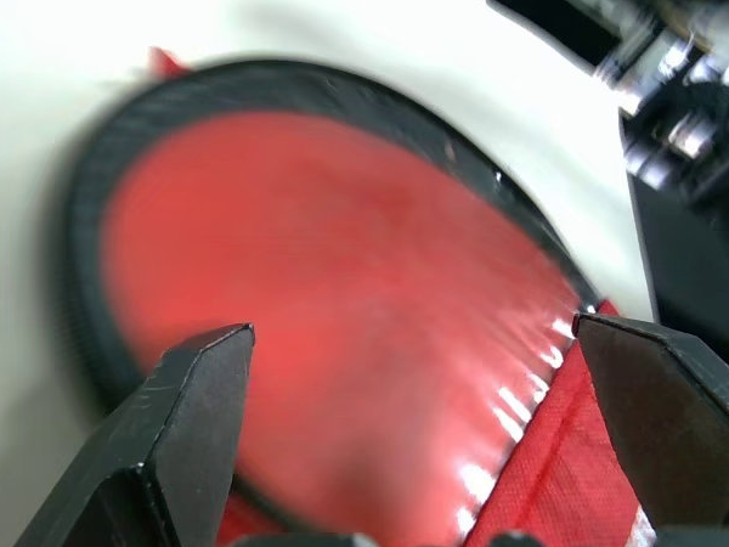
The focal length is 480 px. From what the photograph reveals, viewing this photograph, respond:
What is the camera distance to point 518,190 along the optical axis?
280 millimetres

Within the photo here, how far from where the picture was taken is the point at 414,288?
18.4 centimetres

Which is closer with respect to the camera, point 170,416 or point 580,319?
point 170,416

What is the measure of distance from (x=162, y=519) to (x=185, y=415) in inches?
0.52

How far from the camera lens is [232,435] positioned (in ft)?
0.282

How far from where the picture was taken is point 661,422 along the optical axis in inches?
2.94

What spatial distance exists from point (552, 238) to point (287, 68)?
0.164 m

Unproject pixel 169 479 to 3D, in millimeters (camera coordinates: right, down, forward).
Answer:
(-25, 27, 61)

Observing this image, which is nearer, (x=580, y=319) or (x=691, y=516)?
(x=691, y=516)

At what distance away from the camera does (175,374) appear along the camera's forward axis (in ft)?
0.233

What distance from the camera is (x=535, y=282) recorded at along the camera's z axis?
0.757 ft

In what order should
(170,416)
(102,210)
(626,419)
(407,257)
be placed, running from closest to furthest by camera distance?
(170,416), (626,419), (102,210), (407,257)

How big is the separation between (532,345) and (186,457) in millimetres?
165

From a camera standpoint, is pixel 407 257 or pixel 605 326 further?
pixel 407 257

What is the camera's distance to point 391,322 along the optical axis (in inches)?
6.59

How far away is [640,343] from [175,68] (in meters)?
0.186

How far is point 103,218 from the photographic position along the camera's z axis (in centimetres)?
12.5

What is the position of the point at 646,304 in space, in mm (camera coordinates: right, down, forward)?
(161, 18, 271)

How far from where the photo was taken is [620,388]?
8.7 centimetres

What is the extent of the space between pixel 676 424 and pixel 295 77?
208 millimetres

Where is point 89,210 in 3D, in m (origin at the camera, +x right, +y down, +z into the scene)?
(-0.072, -0.016, 0.124)

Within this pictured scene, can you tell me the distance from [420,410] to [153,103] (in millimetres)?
138

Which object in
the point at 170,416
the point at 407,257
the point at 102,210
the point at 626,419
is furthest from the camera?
the point at 407,257
